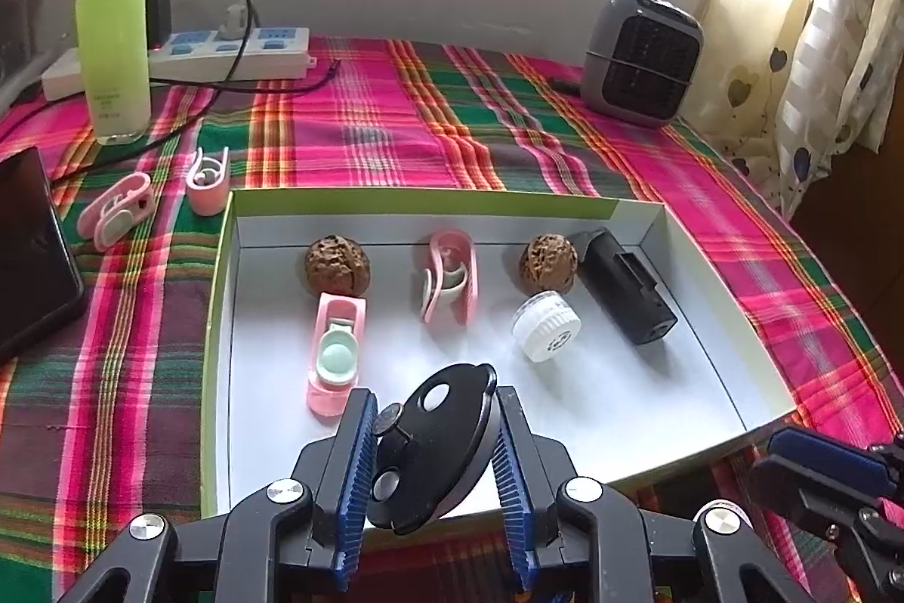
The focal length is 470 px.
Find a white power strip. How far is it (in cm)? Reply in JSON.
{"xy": [227, 51], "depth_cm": 32.4}
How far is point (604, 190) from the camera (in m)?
0.317
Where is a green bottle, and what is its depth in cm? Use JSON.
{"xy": [112, 41], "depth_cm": 20.9}
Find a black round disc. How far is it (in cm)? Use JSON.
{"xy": [433, 449], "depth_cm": 10.1}
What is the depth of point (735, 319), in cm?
20.3
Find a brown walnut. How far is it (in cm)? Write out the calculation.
Location: (336, 266)
Endpoints: (302, 263), (370, 268)
Apparent size = √((370 - 302)² + (268 - 263)²) = 68 px
True size ≈ 2.9 cm
Depth = focal length · true size / apparent size = 470 · 2.9 / 68 = 20.0 cm
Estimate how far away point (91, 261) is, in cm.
18.8
